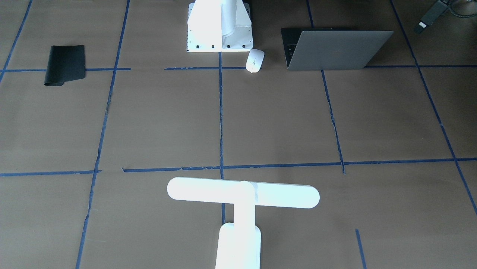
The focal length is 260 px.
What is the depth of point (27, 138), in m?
0.84
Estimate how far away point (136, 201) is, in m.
0.78
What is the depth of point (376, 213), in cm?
79.6
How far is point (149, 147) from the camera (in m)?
0.85
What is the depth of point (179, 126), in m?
0.89
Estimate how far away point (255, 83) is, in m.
0.98
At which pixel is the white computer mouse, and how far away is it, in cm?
(255, 59), 99.2 cm
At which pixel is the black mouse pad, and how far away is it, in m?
(65, 63), 0.975 m
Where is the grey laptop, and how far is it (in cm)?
(308, 48), 87.7 cm
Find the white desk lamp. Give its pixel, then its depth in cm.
(239, 243), 42.3 cm
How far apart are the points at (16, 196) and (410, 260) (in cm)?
117.8
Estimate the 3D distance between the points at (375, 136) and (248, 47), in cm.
58.2
